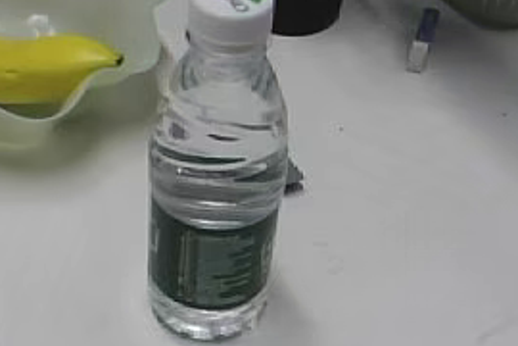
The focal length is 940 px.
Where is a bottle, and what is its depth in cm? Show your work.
Position in the image: (217, 150)
Endpoints: (150, 155), (286, 157)
Apparent span = sqrt((286 - 150)^2 + (157 - 155)^2) = 136 px
Physical span: about 5.6 cm
Depth = focal length * physical span / apparent span = 940 * 5.6 / 136 = 38.7 cm
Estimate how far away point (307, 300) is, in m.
0.474
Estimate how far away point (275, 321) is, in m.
0.464
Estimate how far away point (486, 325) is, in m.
0.471
